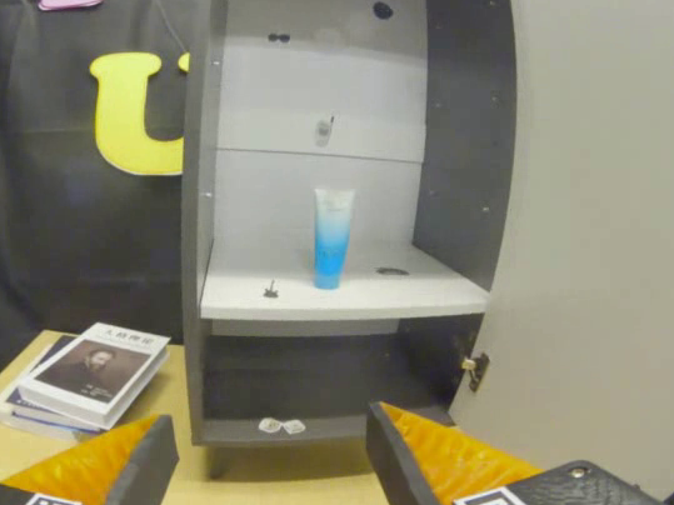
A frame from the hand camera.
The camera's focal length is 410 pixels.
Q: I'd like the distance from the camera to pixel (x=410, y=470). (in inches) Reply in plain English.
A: The distance from the camera to pixel (x=410, y=470) is 4.1 in.
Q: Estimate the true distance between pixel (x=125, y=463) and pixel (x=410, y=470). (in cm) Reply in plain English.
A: A straight line from pixel (x=125, y=463) to pixel (x=410, y=470) would be 8.9 cm long.
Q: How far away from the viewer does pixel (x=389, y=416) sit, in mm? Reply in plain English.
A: Pixel (x=389, y=416) is at a depth of 141 mm.
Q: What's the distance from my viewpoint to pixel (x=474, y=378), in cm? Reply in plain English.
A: The distance between the lens and pixel (x=474, y=378) is 47.8 cm.
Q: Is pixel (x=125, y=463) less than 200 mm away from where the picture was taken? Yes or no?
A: Yes
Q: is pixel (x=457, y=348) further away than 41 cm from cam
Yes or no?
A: Yes
